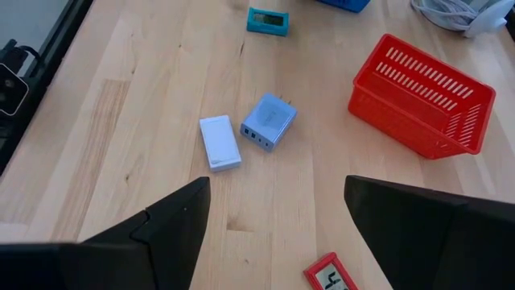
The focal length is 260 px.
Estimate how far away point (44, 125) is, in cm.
29.6
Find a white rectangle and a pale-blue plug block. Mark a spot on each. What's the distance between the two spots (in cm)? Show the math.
White rectangle: pixel (219, 142), depth ≈ 29.4 cm
Pale-blue plug block: pixel (267, 123), depth ≈ 29.9 cm
Difference across the image ≈ 5.9 cm
Depth difference = 29.9 - 29.4 = 0.5 cm
Straight-line distance = √(difference across the image² + depth difference²) = √(5.9² + 0.5²) = 5.9 cm
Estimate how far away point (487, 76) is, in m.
0.416
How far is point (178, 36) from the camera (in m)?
0.379
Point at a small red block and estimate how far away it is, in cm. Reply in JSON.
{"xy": [331, 275], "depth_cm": 25.3}
